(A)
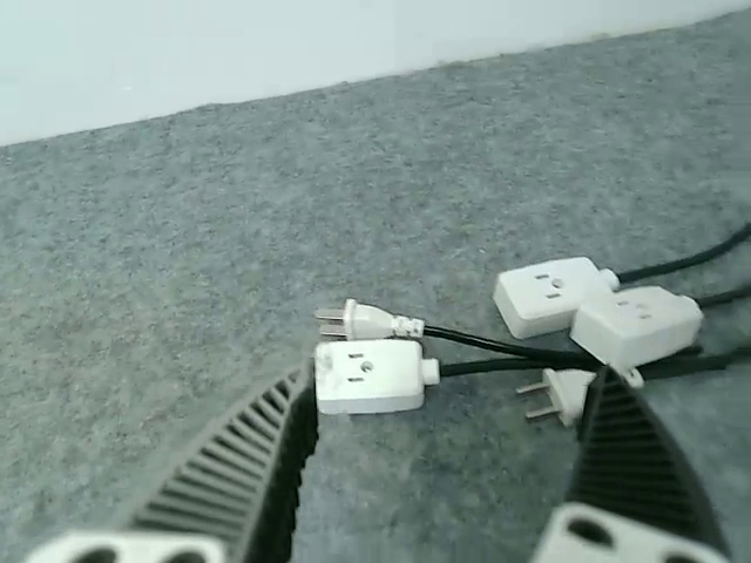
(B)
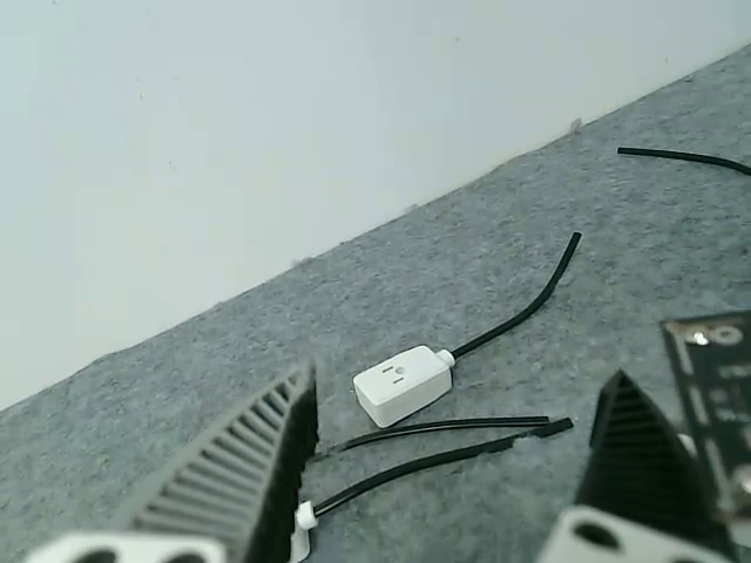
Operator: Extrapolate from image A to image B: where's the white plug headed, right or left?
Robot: Left
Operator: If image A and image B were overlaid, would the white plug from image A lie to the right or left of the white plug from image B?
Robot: Right
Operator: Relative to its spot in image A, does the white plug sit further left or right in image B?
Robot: Left
